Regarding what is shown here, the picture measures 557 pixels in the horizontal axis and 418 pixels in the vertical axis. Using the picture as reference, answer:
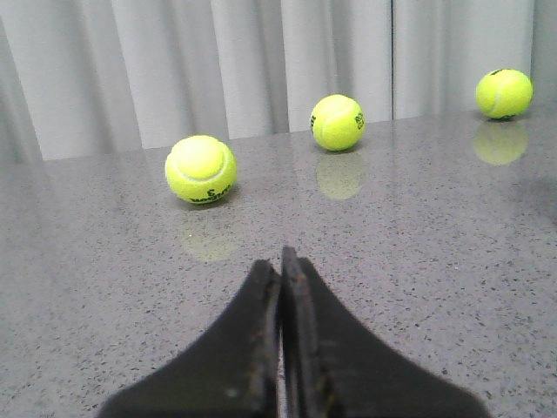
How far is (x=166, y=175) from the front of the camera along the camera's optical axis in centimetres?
43.0

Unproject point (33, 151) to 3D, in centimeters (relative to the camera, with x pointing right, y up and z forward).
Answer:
(-40.3, 6.3, 70.5)

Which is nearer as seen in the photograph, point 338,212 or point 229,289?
point 229,289

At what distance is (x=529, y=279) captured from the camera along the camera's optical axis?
0.257 meters

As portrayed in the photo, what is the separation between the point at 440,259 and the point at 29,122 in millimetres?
657

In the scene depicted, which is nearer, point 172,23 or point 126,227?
point 126,227

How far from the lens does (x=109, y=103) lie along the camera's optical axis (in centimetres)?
67.5

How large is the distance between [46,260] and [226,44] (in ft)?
1.281

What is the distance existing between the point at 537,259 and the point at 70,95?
2.134ft

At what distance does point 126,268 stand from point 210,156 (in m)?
0.134

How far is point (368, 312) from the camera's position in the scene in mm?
251

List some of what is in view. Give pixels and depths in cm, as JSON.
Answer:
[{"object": "ball", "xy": [202, 168], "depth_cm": 41.2}]

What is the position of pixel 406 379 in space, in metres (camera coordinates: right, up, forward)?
(0.019, -0.028, 0.065)

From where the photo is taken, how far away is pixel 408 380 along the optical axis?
6.4cm

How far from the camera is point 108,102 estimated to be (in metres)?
0.675

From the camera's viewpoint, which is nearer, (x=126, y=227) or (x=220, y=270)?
(x=220, y=270)

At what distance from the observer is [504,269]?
0.885 ft

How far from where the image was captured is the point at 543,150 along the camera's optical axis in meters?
0.452
